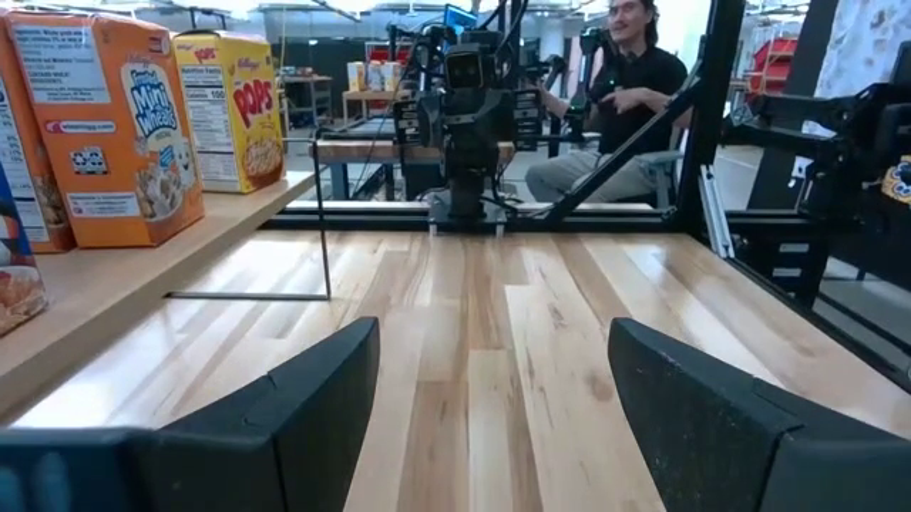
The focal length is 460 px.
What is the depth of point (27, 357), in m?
0.166
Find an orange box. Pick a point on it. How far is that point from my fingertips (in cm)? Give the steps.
Where the fingertips would meet: at (501, 340), depth ≈ 11.0 cm
Orange box: at (96, 57), depth ≈ 22.7 cm
Ahead = object depth - fingertip depth = 22.7 - 11.0 = 11.7 cm
Right of the fingertips ≈ -19.0 cm
Down from the fingertips ≈ -12.0 cm
Total distance = sqrt(ahead^2 + right^2 + down^2) = sqrt(11.7^2 + (-19.0)^2 + (-12.0)^2) = 25.3 cm
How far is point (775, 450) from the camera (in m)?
0.058
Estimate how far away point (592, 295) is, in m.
0.547
